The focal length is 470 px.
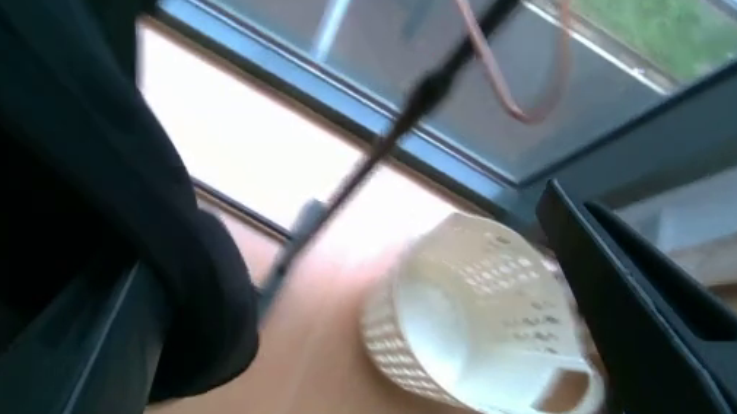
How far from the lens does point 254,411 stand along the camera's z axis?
0.915 m

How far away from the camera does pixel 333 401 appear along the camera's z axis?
0.953 metres

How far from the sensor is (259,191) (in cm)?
98.4

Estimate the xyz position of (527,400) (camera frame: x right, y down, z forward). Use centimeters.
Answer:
(32.3, 39.4, 97.9)

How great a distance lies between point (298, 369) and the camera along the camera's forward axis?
3.106 ft

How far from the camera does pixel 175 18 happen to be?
1052 mm

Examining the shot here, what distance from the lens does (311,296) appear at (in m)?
0.990

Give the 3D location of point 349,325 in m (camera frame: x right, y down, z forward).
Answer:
(-0.040, 0.250, 0.993)

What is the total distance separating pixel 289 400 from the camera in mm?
934

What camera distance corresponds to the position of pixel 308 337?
962 mm

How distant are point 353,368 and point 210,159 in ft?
1.723

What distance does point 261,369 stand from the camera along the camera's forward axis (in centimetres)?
93.5

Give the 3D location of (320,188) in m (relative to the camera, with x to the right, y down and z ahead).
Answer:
(-0.105, -0.040, 1.032)
